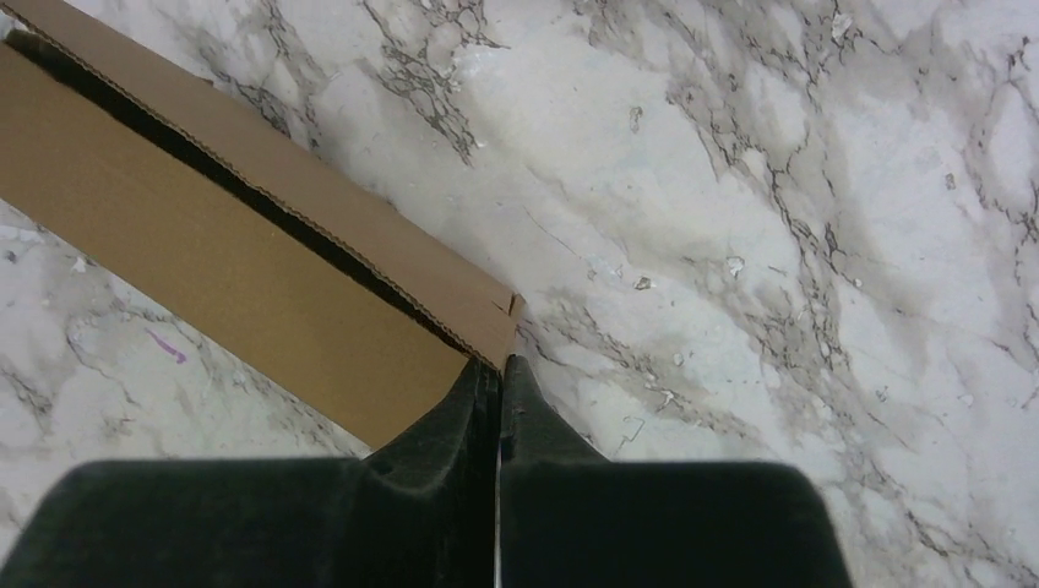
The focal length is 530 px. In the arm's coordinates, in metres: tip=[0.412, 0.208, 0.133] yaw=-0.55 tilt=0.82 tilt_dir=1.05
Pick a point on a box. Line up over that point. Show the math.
Box: pixel (150, 168)
Going straight down, the gripper lands at: (521, 322)
Gap right in the image ≈ -0.109 m
Gap up in the image ≈ 0.060 m
Image right, in the arm's axes = (cos(yaw), sin(yaw)) = (cos(-0.55), sin(-0.55)) = (0.853, -0.523)
Image up, in the arm's axes = (-sin(yaw), cos(yaw)) = (0.523, 0.853)
Move = gap right × image right + gap up × image up = -0.109 × (0.853, -0.523) + 0.060 × (0.523, 0.853) = (-0.062, 0.108) m
Target = tip + move = (0.412, 0.208) + (-0.062, 0.108) = (0.350, 0.316) m
Distance to move = √((-0.062)² + 0.108²) = 0.125 m
Lined up already (within 0.02 m)? 0.125 ≥ 0.02, so no
